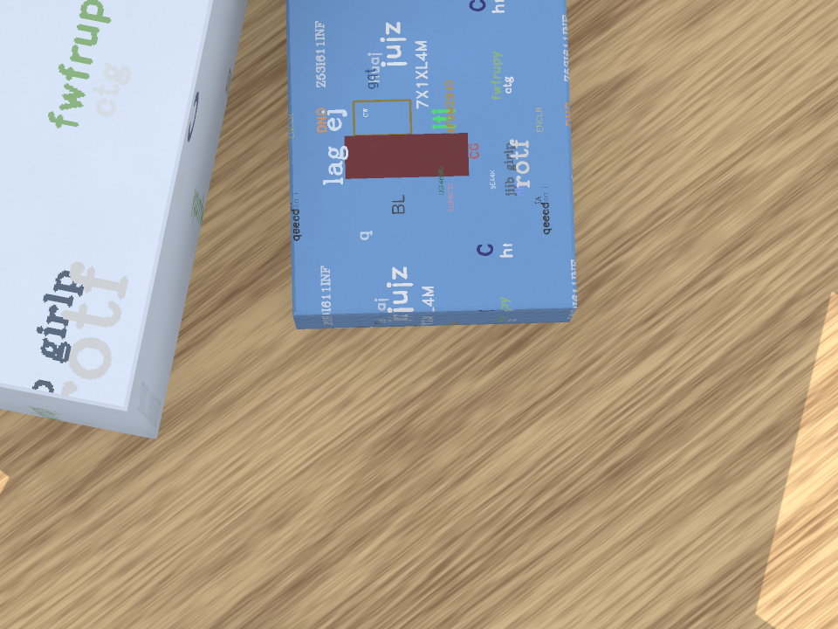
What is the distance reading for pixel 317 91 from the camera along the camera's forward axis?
60.4 centimetres

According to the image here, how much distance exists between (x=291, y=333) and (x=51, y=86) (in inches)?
3.83

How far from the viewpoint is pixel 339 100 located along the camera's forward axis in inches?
23.78

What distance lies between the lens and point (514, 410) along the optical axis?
62.2 cm

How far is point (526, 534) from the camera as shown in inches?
24.35

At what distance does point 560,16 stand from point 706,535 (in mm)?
127

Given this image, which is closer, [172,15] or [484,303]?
[172,15]

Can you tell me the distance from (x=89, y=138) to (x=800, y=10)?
0.185 metres

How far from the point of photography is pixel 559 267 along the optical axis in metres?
0.599

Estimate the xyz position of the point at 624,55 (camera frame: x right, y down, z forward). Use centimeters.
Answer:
(5.0, -6.3, 63.4)

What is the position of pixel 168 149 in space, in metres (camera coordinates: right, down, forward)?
(-0.054, -0.035, 0.557)

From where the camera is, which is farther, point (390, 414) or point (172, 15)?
point (390, 414)

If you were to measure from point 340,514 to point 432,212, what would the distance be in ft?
0.250

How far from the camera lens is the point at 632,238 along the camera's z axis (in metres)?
0.628

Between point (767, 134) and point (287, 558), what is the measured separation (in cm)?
15.4

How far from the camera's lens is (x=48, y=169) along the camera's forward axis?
21.90 inches

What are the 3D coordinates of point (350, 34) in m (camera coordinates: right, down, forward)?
(-0.016, -0.065, 0.606)

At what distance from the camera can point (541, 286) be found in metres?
0.599

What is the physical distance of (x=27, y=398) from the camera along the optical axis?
57.0 centimetres

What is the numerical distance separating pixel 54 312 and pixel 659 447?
0.508ft
